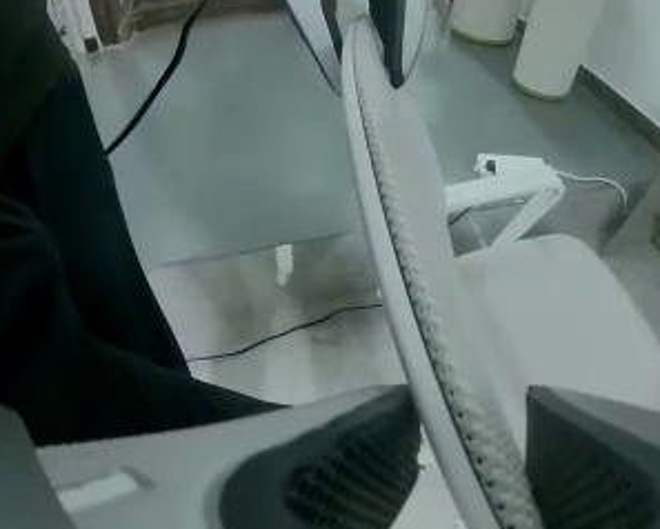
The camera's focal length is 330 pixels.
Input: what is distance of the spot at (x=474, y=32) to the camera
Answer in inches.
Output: 61.1in or so.
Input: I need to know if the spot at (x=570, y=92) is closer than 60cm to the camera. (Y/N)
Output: N.
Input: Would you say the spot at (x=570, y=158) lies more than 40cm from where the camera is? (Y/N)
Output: Y.
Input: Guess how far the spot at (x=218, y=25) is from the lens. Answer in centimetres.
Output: Somewhere near 196.2cm.
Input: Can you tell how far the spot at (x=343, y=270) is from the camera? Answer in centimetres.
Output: Its depth is about 100.2cm.
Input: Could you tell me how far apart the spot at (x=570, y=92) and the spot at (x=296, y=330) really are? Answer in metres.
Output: About 1.631m.
